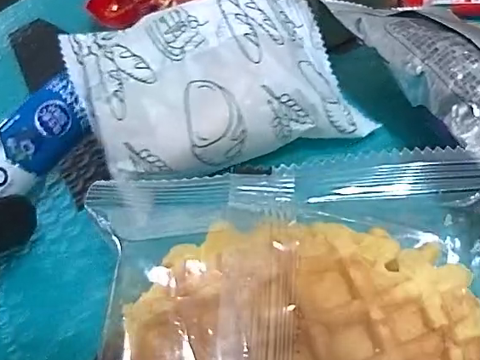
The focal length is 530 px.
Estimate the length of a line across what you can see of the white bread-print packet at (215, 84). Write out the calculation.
Real span: about 9.0 cm
Endpoints: (93, 130), (323, 44)
Span in pixels = sqrt((323 - 93)^2 + (130 - 44)^2) = 246 px
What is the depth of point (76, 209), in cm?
19.3
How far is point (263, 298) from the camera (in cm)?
10.3
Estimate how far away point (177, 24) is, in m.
0.17
